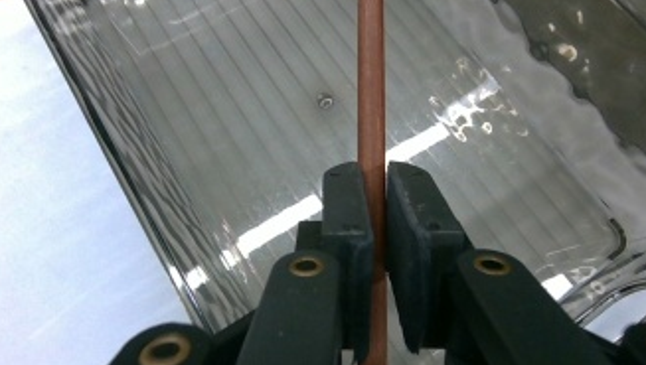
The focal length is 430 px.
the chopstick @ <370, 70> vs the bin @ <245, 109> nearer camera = The chopstick
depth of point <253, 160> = 19 cm
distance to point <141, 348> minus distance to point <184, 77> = -15 cm
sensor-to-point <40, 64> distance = 21 cm
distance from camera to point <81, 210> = 19 cm
